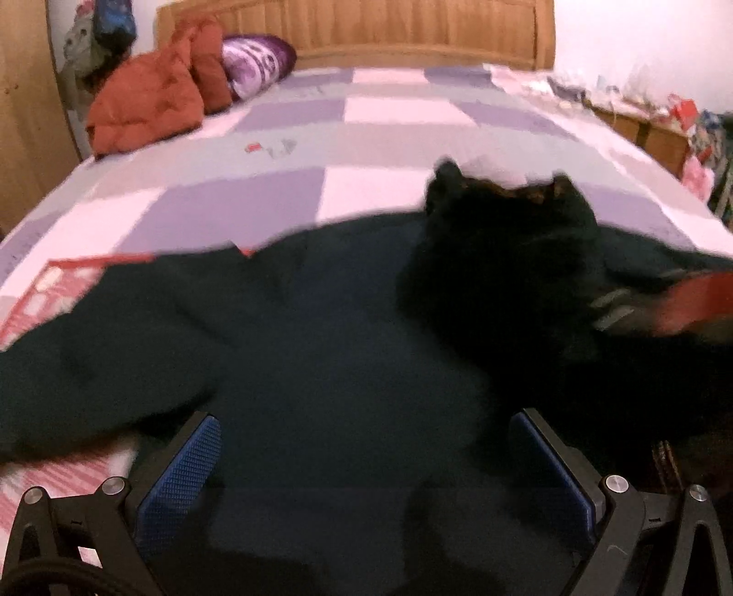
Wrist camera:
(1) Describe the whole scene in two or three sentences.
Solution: A dark jacket is spread out on a bed with a purple, pink and grey checked cover, in front of a gripper with two blue-padded fingers. A rust-orange garment and a purple pillow lie near the headboard on the left. On the right, a bedside table is cluttered with small items.
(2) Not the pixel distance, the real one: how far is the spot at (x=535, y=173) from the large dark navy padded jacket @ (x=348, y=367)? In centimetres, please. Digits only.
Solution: 39.1
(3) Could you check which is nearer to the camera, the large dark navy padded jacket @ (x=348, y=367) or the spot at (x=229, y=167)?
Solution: large dark navy padded jacket @ (x=348, y=367)
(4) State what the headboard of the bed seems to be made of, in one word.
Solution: Wood
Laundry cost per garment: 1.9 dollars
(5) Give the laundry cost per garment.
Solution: 1.9 dollars
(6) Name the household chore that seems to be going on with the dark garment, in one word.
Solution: Folding
